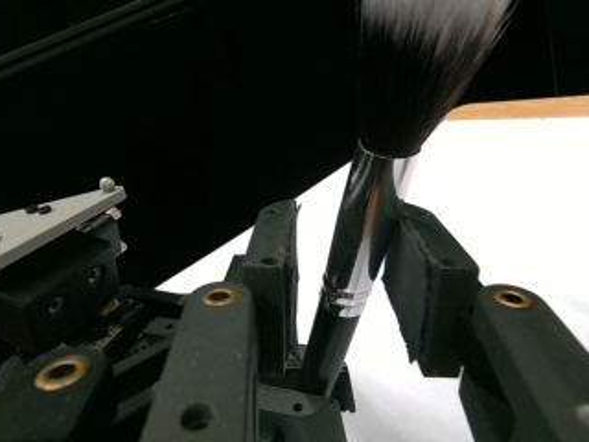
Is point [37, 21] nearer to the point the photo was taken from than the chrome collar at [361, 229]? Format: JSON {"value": false}
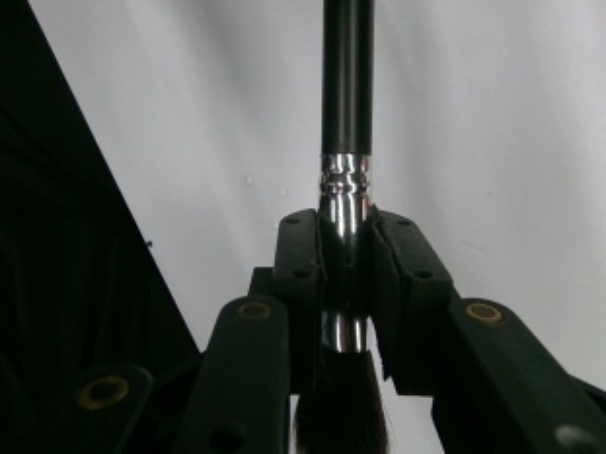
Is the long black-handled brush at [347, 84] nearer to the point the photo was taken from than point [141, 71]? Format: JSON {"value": true}
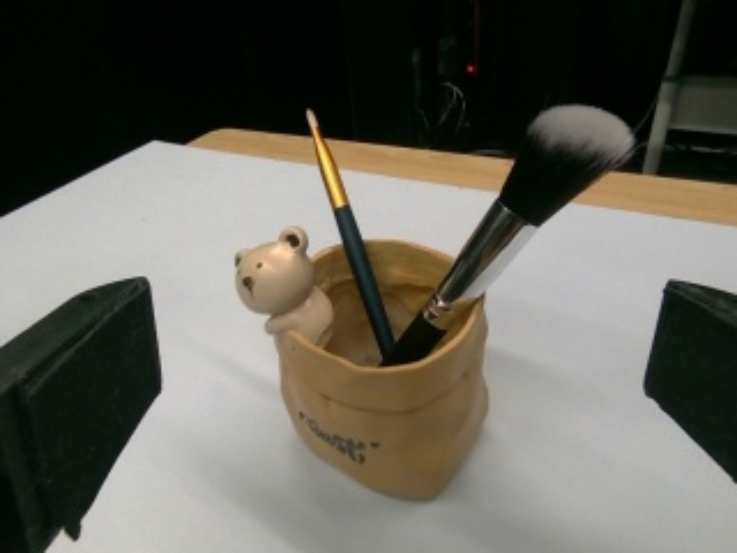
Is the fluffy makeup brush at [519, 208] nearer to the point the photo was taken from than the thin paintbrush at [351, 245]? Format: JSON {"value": true}
